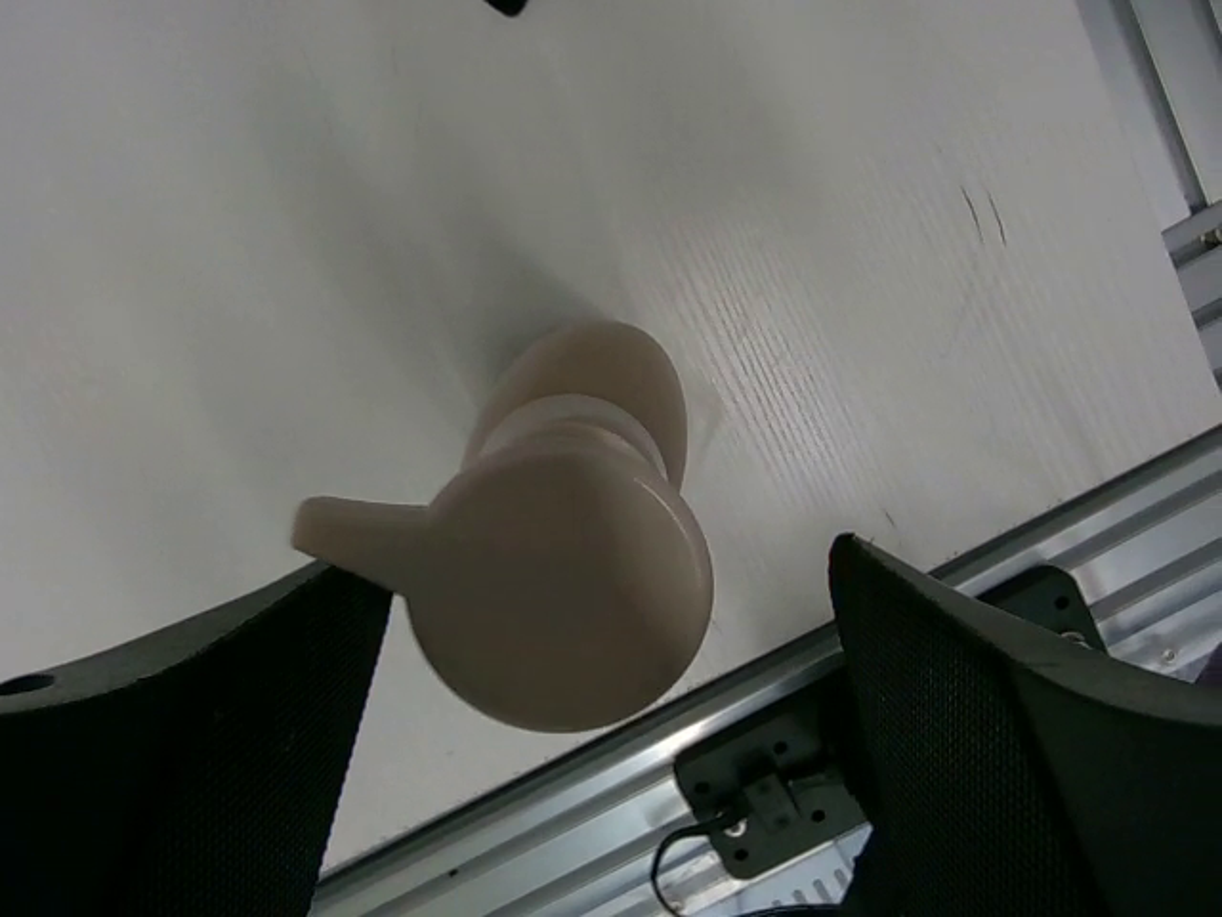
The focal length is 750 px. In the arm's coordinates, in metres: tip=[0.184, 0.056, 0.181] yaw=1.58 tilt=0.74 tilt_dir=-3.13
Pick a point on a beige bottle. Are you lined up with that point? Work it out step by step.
Beige bottle: pixel (554, 619)
Where the gripper would land if it went straight down: (613, 548)
Gap right in the picture ≈ -0.008 m
Gap up in the picture ≈ -0.002 m
Picture right, in the arm's axes = (cos(yaw), sin(yaw)) = (cos(1.58), sin(1.58)) = (-0.009, 1.000)
Picture up, in the arm's axes = (-sin(yaw), cos(yaw)) = (-1.000, -0.009)
Move = gap right × picture right + gap up × picture up = -0.008 × (-0.009, 1.000) + (-0.002) × (-1.000, -0.009) = (0.002, -0.008) m
New position = tip + move = (0.184, 0.056) + (0.002, -0.008) = (0.186, 0.048) m
Distance to move = √(0.002² + (-0.008)²) = 0.008 m
Lined up (within 0.02 m)? 0.008 < 0.02, so yes
